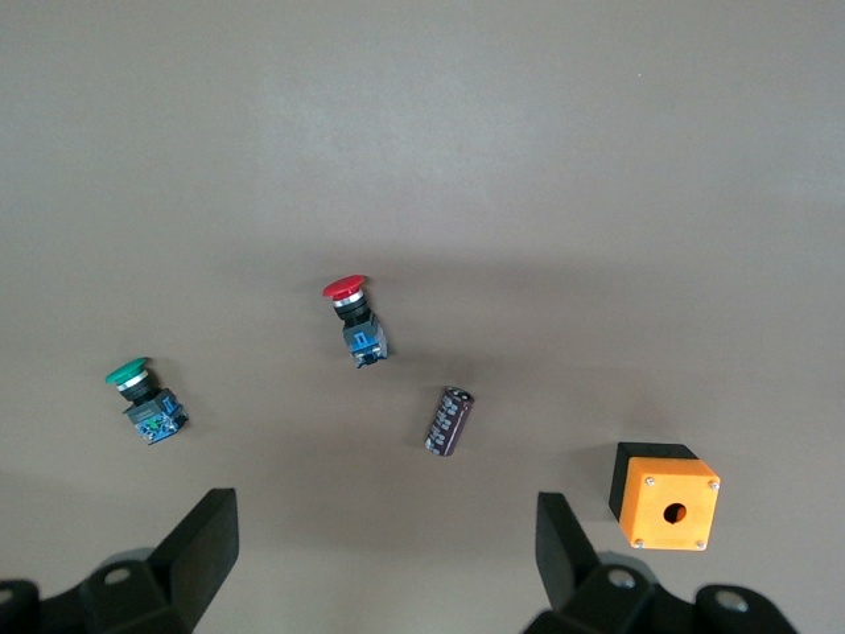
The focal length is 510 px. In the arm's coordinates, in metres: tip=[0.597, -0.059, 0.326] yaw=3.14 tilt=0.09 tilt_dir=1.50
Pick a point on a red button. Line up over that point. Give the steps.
Red button: at (341, 289)
Going straight down, the gripper lands at: (412, 310)
Gap right in the picture: about -0.061 m
Gap up in the picture: about 0.025 m
Picture right, in the arm's axes = (cos(yaw), sin(yaw)) = (cos(3.14), sin(3.14)) = (-1.000, 0.002)
Picture up, in the arm's axes = (-sin(yaw), cos(yaw)) = (-0.002, -1.000)
Move = gap right * picture right + gap up * picture up = -0.061 * (-1.000, 0.002) + 0.025 * (-0.002, -1.000) = (0.061, -0.025) m
Goal = tip + move = (0.597, -0.059) + (0.061, -0.025) = (0.658, -0.084) m
Length of the move = sqrt(0.061^2 + (-0.025)^2) = 0.066 m
Already lined up (within 0.02 m)? 0.066 >= 0.02, so no
